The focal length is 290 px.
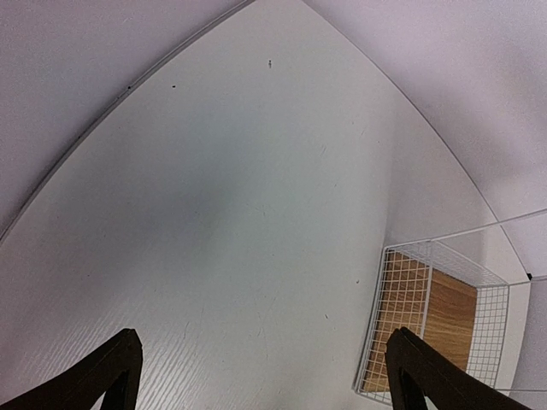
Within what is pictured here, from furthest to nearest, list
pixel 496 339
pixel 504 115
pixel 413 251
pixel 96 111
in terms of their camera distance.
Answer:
pixel 496 339, pixel 504 115, pixel 413 251, pixel 96 111

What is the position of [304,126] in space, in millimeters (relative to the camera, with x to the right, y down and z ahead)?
(50, -93, 359)

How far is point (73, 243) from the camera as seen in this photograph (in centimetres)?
21.8

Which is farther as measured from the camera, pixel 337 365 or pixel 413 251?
pixel 413 251

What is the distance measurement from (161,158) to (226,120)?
0.086 metres

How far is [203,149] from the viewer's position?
11.59 inches

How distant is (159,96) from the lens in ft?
0.940

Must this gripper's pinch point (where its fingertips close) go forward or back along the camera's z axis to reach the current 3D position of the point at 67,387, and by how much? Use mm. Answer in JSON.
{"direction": "back", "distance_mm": 41}

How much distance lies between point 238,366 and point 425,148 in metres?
0.468

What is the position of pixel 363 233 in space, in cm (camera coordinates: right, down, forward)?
(12.7, 4.3, 35.8)

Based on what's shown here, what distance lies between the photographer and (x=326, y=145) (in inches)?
14.47

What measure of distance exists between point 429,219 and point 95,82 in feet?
1.630

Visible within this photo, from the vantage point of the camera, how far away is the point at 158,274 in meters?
0.246

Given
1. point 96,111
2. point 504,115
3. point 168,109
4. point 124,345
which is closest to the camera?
point 124,345

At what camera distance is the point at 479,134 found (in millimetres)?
478

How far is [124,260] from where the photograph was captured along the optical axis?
0.774 ft

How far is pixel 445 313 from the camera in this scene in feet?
1.270

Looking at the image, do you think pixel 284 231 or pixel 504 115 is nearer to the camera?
pixel 284 231

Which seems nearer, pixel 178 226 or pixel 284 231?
pixel 178 226

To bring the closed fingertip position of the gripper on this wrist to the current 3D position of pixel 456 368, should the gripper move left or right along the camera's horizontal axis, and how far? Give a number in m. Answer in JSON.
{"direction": "right", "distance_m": 0.055}

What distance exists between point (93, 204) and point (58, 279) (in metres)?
0.077

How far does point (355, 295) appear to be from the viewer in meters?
0.331

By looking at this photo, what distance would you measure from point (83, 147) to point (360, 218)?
0.330 m

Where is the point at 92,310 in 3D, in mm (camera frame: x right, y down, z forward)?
(-152, 97, 212)

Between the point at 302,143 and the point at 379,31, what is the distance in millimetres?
306

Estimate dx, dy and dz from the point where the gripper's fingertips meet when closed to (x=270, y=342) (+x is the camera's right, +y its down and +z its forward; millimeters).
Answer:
(6, 93, 181)

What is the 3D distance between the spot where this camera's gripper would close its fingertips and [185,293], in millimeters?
178
